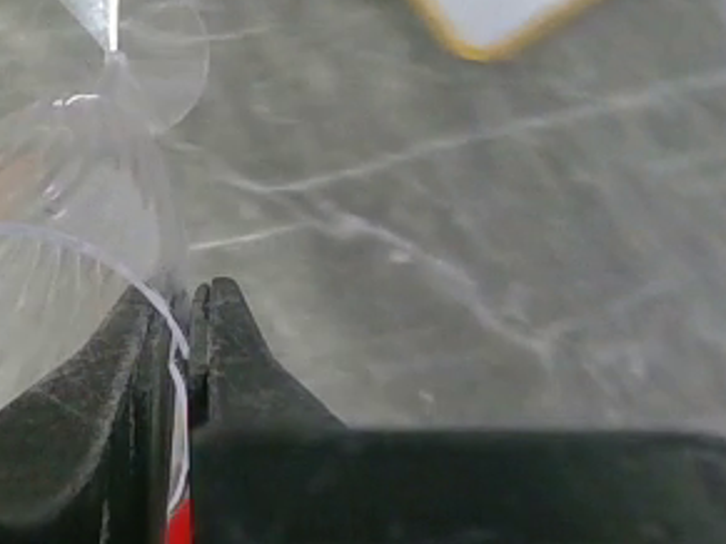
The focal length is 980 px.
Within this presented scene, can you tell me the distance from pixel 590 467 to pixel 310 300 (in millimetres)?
459

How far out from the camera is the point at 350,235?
500 millimetres

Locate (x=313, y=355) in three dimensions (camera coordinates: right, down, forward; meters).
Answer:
(-0.026, 0.041, 0.500)

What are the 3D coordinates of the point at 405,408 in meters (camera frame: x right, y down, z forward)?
(0.020, 0.070, 0.530)

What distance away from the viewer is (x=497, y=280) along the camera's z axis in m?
0.545

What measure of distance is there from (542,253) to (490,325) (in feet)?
0.164

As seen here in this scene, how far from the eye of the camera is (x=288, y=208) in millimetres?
482

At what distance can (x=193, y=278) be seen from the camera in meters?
0.464

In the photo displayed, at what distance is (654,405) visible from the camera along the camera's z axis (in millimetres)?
609

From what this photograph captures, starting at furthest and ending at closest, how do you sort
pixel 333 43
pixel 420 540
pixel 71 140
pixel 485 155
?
pixel 485 155
pixel 333 43
pixel 71 140
pixel 420 540

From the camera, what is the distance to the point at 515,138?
1.763 ft

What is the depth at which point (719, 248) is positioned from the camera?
2.018 ft

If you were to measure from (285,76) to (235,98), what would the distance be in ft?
0.092

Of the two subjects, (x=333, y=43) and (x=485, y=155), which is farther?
(x=485, y=155)

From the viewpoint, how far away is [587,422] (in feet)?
1.928

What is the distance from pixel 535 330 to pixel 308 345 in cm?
13.7

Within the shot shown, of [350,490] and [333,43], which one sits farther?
[333,43]

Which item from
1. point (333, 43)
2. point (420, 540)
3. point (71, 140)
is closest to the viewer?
point (420, 540)

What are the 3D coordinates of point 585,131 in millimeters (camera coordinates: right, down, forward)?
(121, -79, 558)

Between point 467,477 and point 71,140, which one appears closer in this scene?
point 467,477

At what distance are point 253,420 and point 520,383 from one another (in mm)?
485

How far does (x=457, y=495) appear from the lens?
1.38 inches

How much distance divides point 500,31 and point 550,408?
21.5 cm
